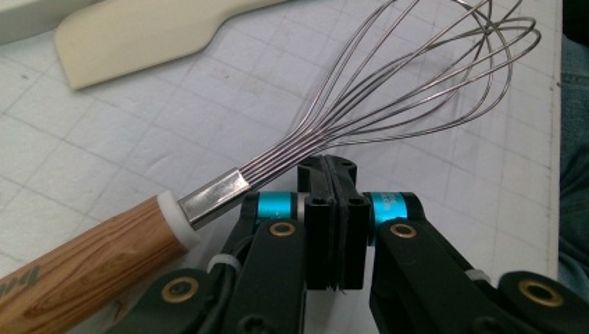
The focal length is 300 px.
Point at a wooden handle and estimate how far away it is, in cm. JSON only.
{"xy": [60, 288], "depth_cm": 7.6}
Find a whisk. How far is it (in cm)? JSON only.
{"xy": [359, 113], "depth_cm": 13.3}
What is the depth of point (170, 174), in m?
0.109
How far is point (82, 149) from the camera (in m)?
0.108
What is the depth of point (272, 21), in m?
0.145
